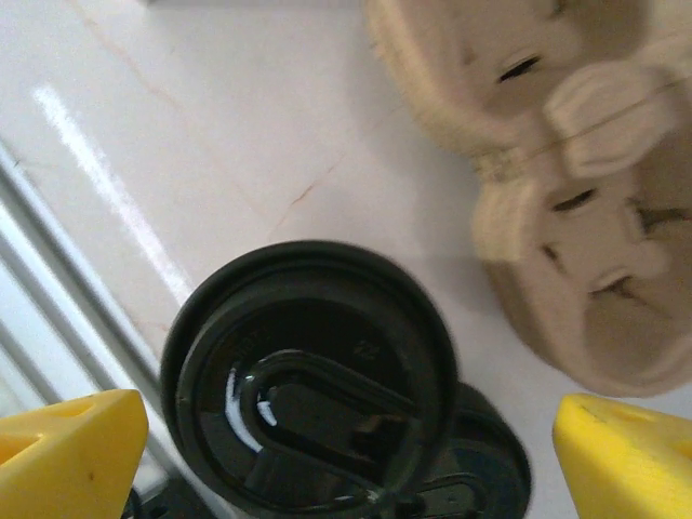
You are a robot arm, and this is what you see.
Operator: What's the range from the camera to the point at column 18, row 335 (cm)? Round it. Say it as you would aloud.
Robot: twenty-three centimetres
Operator: The point at column 198, row 334 and the point at column 20, row 180: which of them is farther from the lens?
Robot: the point at column 20, row 180
Operator: Given the point at column 441, row 398 and the point at column 542, row 473, return the one closer to the camera.
Robot: the point at column 441, row 398
Operator: What is the Euclidean distance between the point at column 285, row 362 and the point at column 198, row 334 (cm)? Round it. Say it as you would aloud.
Robot: three centimetres
Operator: How much distance separates the camera from the point at column 106, row 294 (cm)? Round it. Say it as you would aloud.
Robot: twenty-three centimetres
